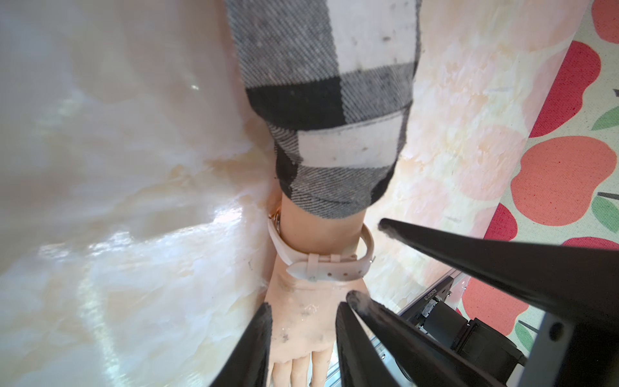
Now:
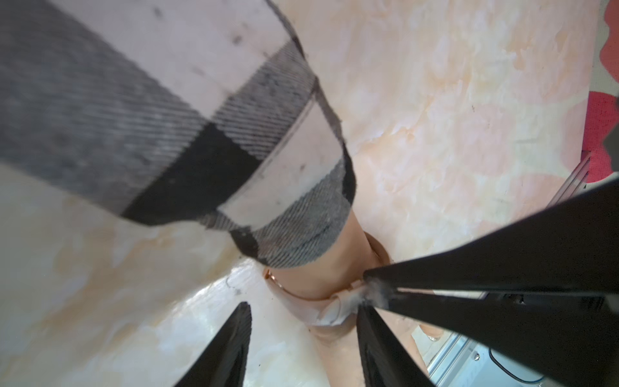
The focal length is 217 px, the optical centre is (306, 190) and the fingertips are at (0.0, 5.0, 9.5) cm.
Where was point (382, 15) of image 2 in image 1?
[443, 86]
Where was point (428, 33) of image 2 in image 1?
[454, 111]
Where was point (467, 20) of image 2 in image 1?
[471, 116]
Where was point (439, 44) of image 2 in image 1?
[456, 121]
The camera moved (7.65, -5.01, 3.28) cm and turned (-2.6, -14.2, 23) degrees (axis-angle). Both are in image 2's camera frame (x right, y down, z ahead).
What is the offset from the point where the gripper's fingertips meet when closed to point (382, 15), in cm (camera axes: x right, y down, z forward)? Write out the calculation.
Match in image 1: (443, 86)
Lens distortion: small
With the camera's turn undone = (443, 86) rotated by (2.6, 14.2, -23) degrees = (467, -16)
Disparity in x = 467 - 382 = 85 px
Pixels from centre = 467 - 306 = 161 px
Depth = (focal length * move right - pixels from centre * move ahead) / disparity = (217 * 7.65 - 161 * 3.28) / 85 = (1660.05 - 528.08) / 85 = 1131.97 / 85 = 13.3 cm
Right of the camera: about 4.7 cm
Down from the camera: about -10.1 cm
From the fingertips = (right, down, depth) - fingertips = (4.7, -10.1, 13.3) - (0.0, 5.0, 9.5) = (4.7, -15.1, 3.8) cm
Between the fingers? no
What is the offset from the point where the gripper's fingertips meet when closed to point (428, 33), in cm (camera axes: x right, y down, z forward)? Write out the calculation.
Match in image 1: (454, 111)
Lens distortion: small
With the camera's turn undone = (454, 111) rotated by (2.6, 14.2, -23) degrees = (494, 4)
Disparity in x = 494 - 428 = 66 px
Pixels from centre = 494 - 306 = 188 px
Depth = (focal length * move right - pixels from centre * move ahead) / disparity = (217 * 7.65 - 188 * 3.28) / 66 = (1660.05 - 616.64) / 66 = 1043.41 / 66 = 15.8 cm
Right of the camera: about 8.9 cm
Down from the camera: about -10.8 cm
From the fingertips = (right, down, depth) - fingertips = (8.9, -10.8, 15.8) - (0.0, 5.0, 9.5) = (8.9, -15.8, 6.3) cm
Between the fingers? no
